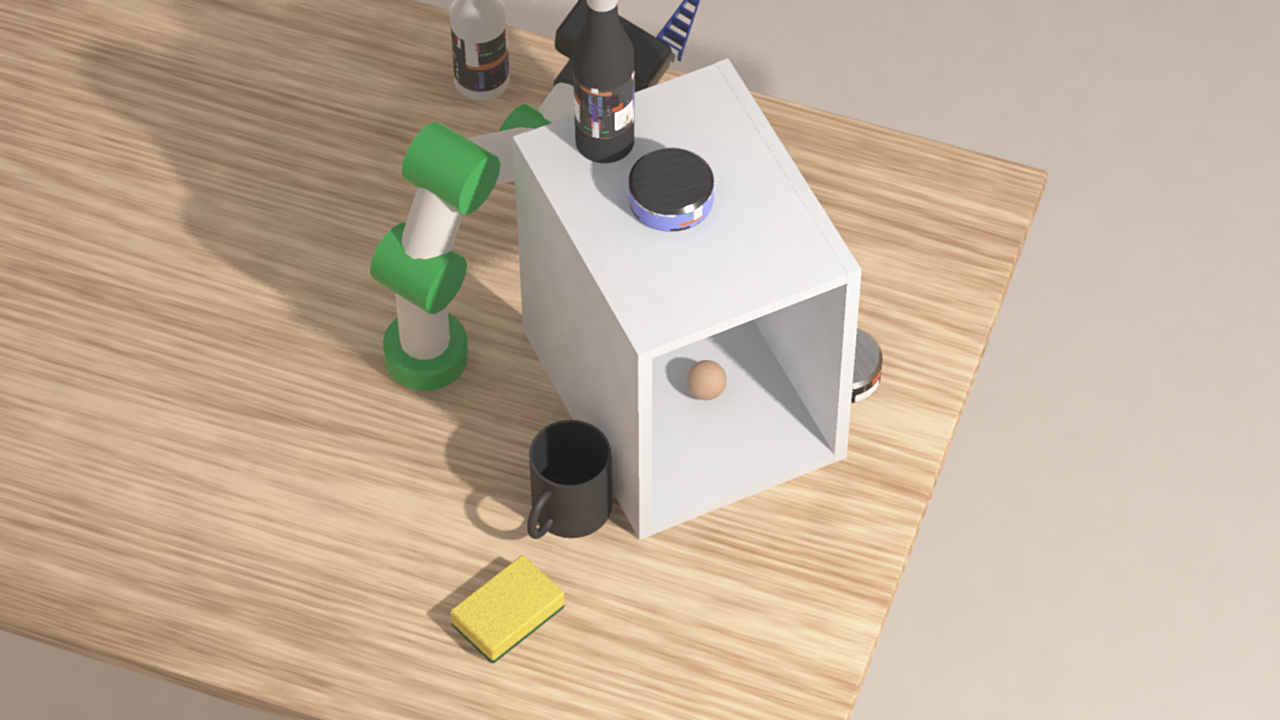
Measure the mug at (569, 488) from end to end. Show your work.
Actual span ≈ 12.2 cm
Opposite edges: (569, 420), (569, 537)
Span in pixels = 537 - 420 = 117 px
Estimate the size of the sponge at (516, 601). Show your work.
Actual span ≈ 10.6 cm
Opposite edges: (467, 640), (547, 577)
Span in pixels = √((547 - 467)² + (640 - 577)²) = 102 px
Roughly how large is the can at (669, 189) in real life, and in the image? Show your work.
Actual span ≈ 8.4 cm
Opposite edges: (628, 189), (713, 189)
Span in pixels = 713 - 628 = 85 px
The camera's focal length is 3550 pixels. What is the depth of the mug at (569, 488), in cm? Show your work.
Distance from the camera = focal length × actual span / span in pixels = 3550 × 12.2 / 117 = 370.2 cm
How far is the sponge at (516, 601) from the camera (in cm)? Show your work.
Distance from the camera = focal length × actual span / span in pixels = 3550 × 10.6 / 102 = 368.9 cm
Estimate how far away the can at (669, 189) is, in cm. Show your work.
Distance from the camera = focal length × actual span / span in pixels = 3550 × 8.4 / 85 = 350.8 cm
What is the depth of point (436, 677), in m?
3.603
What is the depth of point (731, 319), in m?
3.452
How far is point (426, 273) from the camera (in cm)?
366.0
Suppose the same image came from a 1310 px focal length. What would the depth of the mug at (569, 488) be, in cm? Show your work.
Distance from the camera = focal length × actual span / span in pixels = 1310 × 12.2 / 117 = 136.6 cm
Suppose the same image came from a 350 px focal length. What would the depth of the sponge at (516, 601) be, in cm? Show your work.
Distance from the camera = focal length × actual span / span in pixels = 350 × 10.6 / 102 = 36.4 cm
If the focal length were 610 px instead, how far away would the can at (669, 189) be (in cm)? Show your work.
Distance from the camera = focal length × actual span / span in pixels = 610 × 8.4 / 85 = 60.3 cm
